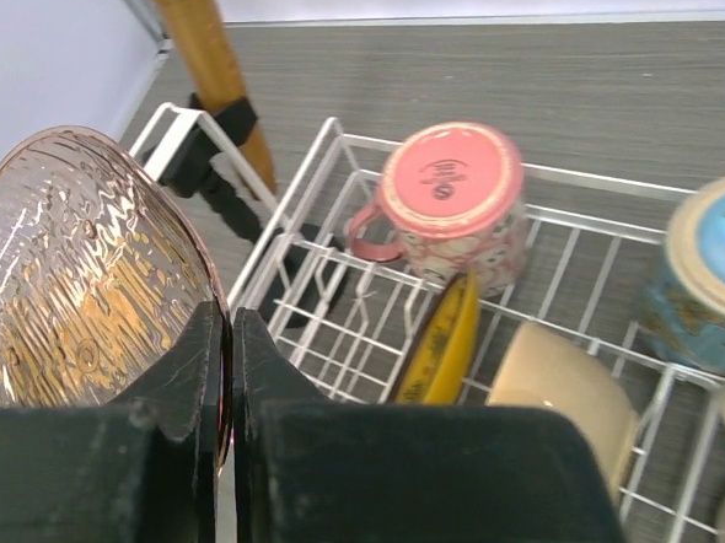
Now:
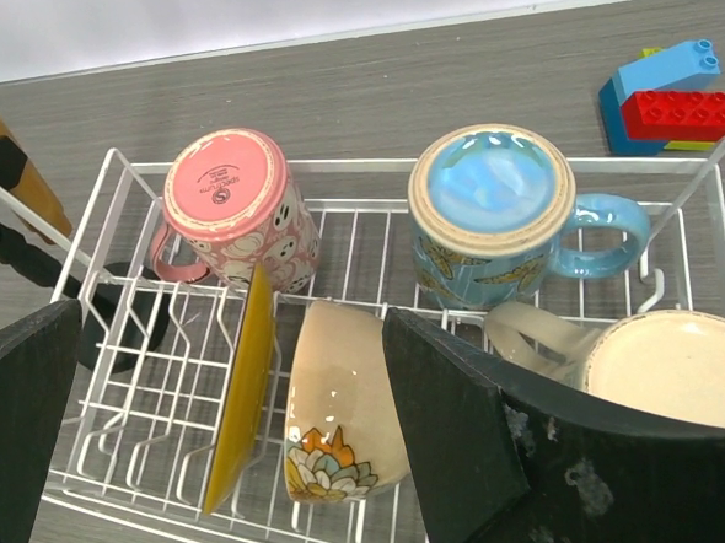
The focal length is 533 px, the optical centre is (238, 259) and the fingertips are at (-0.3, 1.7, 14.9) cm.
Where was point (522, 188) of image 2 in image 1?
out of view
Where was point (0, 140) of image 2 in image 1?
[240, 100]
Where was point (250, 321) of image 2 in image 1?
[459, 329]
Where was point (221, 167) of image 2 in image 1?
[449, 162]
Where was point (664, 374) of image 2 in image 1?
out of view
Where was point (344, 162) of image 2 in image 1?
[581, 176]
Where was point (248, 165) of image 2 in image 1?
[480, 165]
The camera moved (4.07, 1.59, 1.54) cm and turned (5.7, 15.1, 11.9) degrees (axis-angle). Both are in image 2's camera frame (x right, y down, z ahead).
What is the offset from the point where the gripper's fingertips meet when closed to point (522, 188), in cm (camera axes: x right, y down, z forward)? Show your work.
Same point in image 1: out of view, so can't triangulate
Estimated depth ~ 27.7 cm
Right of the camera = (x - centre x) * depth / focal length = (522 - 238) * 27.7 / 533 = 14.8 cm
Down from the camera = (y - centre y) * depth / focal length = (188 - 259) * 27.7 / 533 = -3.7 cm
From the fingertips = (right, down, depth) - fingertips = (14.8, -3.7, 27.7) - (-0.3, 1.7, 14.9) = (15.1, -5.4, 12.8) cm
Would closing now pinch that exact spot? no
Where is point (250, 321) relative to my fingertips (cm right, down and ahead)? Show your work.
Same point in image 1: (459, 329)
Lens distortion: small
Corrected for the turn = (459, 329) rotated by (-5.7, -15.1, -11.9) degrees = (324, 346)
Shift in x = 324 - 250 = 74 px
Pixels from centre = 324 - 238 = 86 px
Depth = (focal length * move right - pixels from centre * move ahead) / shift = (533 * 4.07 - 86 * 1.54) / 74 = (2169.31 - 132.44) / 74 = 2036.87 / 74 = 27.5 cm
Right of the camera = (x - centre x) * depth / focal length = (250 - 238) * 27.5 / 533 = 0.6 cm
Down from the camera = (y - centre y) * depth / focal length = (321 - 259) * 27.5 / 533 = 3.2 cm
From the fingertips = (right, down, depth) - fingertips = (0.6, 3.2, 27.5) - (-0.3, 1.7, 14.9) = (0.9, 1.5, 12.6) cm
Would closing now pinch that exact spot? no
